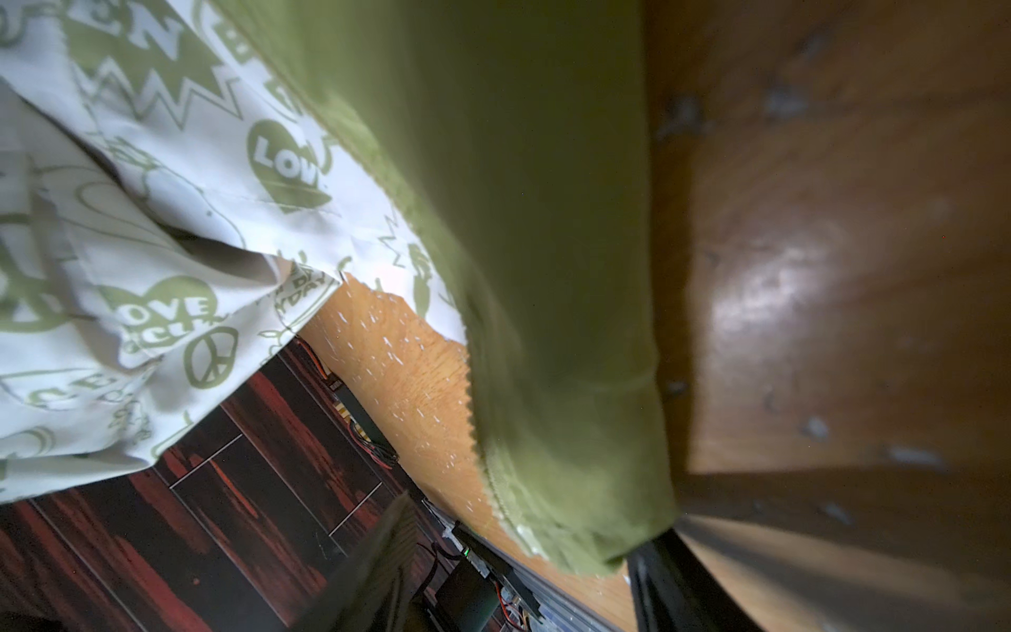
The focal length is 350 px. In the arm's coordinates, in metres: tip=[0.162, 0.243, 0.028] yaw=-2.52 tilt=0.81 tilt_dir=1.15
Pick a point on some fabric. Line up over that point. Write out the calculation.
Fabric: at (191, 214)
Where the gripper would land: (566, 443)
Gap right in the image ≈ -0.126 m
Gap up in the image ≈ 0.039 m
Image right, in the arm's axes = (cos(yaw), sin(yaw)) = (cos(-2.52), sin(-2.52)) = (-0.813, -0.582)
Image up, in the arm's axes = (-sin(yaw), cos(yaw)) = (0.582, -0.813)
Move = gap right × image right + gap up × image up = -0.126 × (-0.813, -0.582) + 0.039 × (0.582, -0.813) = (0.125, 0.042) m
New position = tip + move = (0.162, 0.243) + (0.125, 0.042) = (0.287, 0.285) m
Distance to move = √(0.125² + 0.042²) = 0.132 m
Lined up to begin with (within 0.02 m)? 0.132 ≥ 0.02, so no
